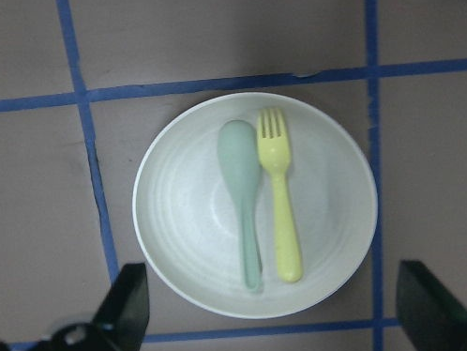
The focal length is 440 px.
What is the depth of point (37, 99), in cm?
35.7
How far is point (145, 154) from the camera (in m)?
0.342
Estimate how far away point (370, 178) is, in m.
0.358
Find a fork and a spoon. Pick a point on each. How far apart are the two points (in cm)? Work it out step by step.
Fork: pixel (273, 140), depth ≈ 34.7 cm
Spoon: pixel (237, 152), depth ≈ 36.0 cm
Difference across the image ≈ 3.0 cm
Depth difference = 36.0 - 34.7 = 1.3 cm
Distance = sqrt(difference across the image^2 + depth difference^2) = sqrt(3.0^2 + 1.3^2) = 3.3 cm
